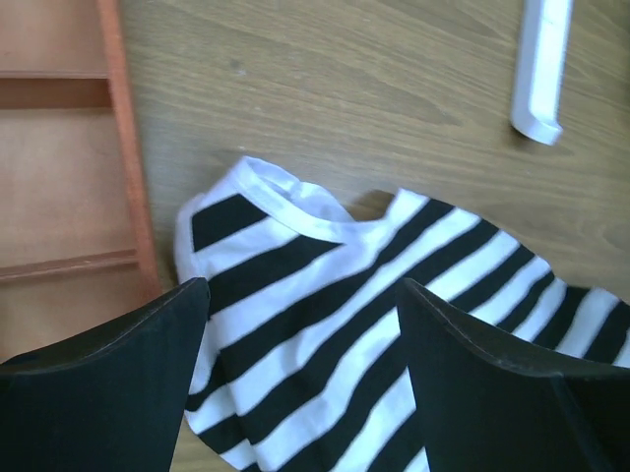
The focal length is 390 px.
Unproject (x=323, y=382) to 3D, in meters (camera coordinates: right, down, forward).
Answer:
(0.003, 0.084, 0.229)

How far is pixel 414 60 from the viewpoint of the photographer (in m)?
0.286

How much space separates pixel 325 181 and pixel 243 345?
0.394 feet

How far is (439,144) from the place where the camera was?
0.298 metres

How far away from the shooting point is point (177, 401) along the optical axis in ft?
0.388

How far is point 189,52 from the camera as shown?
228 mm

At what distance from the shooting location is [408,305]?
0.133 metres

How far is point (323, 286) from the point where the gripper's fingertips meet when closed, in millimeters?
80

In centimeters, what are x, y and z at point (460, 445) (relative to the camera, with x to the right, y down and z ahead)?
(3.2, 4.6, 8.6)

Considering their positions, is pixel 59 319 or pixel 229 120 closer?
pixel 59 319

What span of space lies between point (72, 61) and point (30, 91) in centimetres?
3.8

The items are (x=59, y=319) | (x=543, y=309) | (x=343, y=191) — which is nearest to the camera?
(x=59, y=319)

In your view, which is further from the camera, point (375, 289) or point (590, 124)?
point (590, 124)

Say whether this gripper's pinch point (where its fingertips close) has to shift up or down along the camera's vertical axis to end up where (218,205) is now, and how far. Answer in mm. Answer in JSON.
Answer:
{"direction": "up", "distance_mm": 38}

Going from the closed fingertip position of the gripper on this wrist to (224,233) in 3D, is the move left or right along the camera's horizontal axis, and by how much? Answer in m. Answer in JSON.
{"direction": "left", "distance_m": 0.044}

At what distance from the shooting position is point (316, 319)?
0.227 m

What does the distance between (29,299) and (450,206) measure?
0.267 m

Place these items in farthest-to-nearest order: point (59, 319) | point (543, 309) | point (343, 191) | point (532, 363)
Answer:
point (543, 309) → point (343, 191) → point (59, 319) → point (532, 363)

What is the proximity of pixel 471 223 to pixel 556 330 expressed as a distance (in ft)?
0.431

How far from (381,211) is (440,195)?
0.182ft

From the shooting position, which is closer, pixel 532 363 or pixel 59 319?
pixel 532 363

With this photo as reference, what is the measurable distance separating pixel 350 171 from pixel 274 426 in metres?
0.170

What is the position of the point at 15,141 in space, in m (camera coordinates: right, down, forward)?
(-0.155, -0.051, 0.195)

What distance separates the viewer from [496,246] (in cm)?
29.8

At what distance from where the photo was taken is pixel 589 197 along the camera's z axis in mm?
366

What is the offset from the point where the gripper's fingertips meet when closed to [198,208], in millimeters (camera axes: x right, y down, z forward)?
(-58, -36, 59)

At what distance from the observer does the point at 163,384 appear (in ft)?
0.354
